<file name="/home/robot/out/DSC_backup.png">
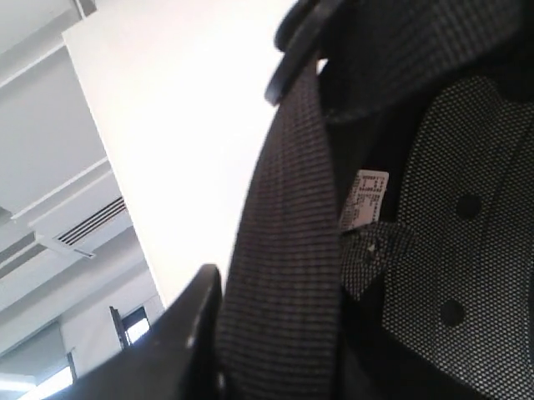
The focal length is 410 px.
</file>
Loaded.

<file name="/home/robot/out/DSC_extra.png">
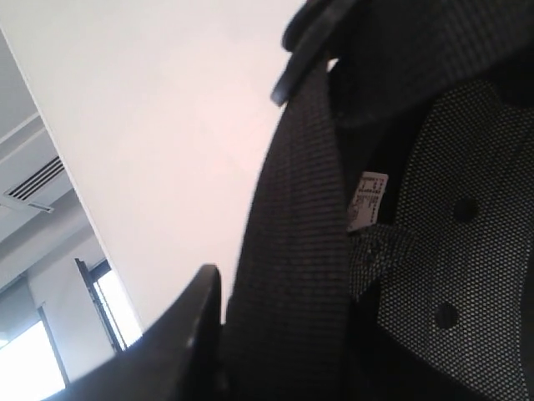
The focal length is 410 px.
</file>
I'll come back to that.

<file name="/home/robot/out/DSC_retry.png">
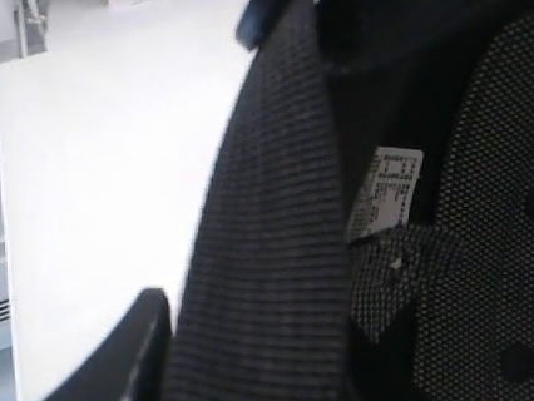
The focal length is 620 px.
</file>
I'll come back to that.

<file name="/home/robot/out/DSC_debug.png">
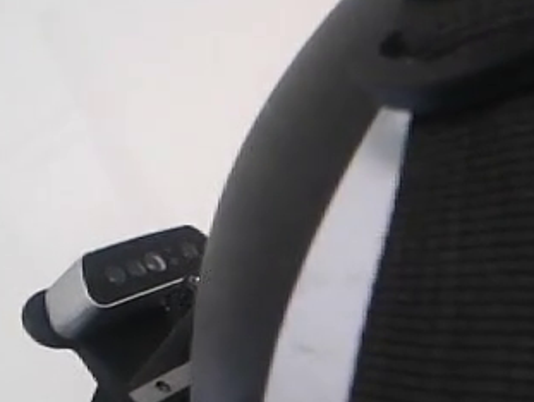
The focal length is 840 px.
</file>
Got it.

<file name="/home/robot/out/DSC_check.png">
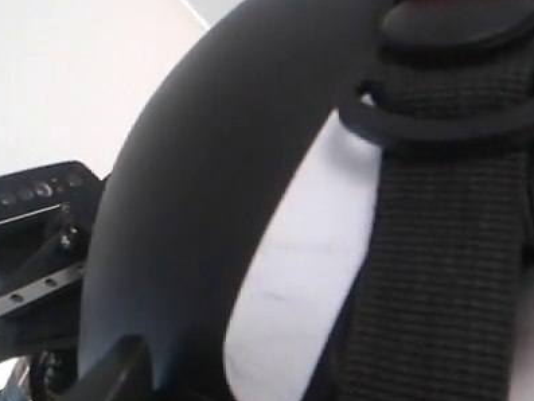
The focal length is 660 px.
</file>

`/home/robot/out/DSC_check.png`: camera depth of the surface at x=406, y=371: 7.7 cm.
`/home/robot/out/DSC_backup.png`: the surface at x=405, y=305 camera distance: 18.5 cm.
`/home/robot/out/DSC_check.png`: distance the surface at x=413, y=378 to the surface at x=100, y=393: 4.4 cm.
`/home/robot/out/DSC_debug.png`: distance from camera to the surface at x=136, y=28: 91.3 cm.
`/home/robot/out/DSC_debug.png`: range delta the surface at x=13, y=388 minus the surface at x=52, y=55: -13.0 cm.
